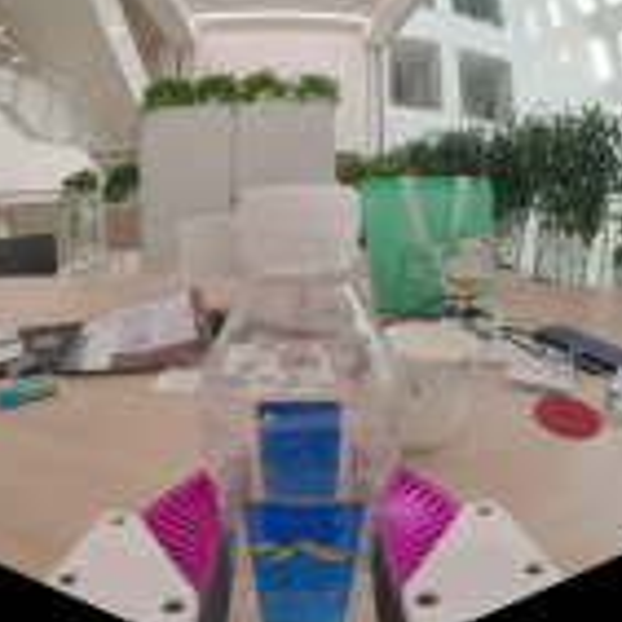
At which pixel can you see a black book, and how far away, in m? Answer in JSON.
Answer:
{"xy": [138, 333], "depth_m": 0.526}

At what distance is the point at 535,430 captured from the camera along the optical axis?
33.4cm

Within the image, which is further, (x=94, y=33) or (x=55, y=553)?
(x=94, y=33)

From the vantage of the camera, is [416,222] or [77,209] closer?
[416,222]

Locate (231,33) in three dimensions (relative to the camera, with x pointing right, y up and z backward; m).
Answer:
(-1.617, 5.770, -6.331)

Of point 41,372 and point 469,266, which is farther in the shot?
point 469,266

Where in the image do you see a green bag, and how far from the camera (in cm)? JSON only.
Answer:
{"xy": [425, 236], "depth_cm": 66.5}

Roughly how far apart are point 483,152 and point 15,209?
518.8 cm

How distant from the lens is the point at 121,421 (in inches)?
13.28

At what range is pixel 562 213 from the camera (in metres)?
2.576

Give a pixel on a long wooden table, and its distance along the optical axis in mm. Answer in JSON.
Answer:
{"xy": [72, 434], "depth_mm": 303}

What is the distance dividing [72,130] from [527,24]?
7746mm

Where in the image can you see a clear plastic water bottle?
(297, 412)

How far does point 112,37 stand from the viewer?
450.2cm

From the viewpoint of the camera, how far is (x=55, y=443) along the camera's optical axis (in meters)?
0.283

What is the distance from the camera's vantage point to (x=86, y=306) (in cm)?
71.9

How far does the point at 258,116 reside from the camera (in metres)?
2.732

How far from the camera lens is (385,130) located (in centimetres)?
665.8

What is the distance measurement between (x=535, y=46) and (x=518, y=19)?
28.49 inches

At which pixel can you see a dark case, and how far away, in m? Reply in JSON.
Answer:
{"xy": [606, 355], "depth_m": 0.478}

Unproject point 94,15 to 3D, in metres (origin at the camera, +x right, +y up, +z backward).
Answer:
(-3.317, 4.577, -3.808)

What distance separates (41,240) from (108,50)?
565.2 centimetres
